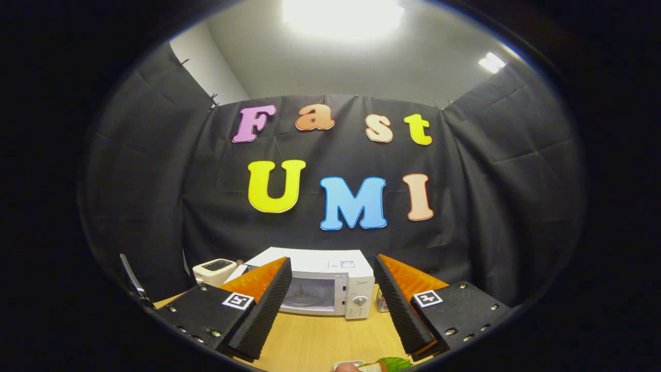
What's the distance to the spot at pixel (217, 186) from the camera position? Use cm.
80.0
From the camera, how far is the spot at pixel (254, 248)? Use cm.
76.0
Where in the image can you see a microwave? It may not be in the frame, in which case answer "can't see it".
(330, 282)
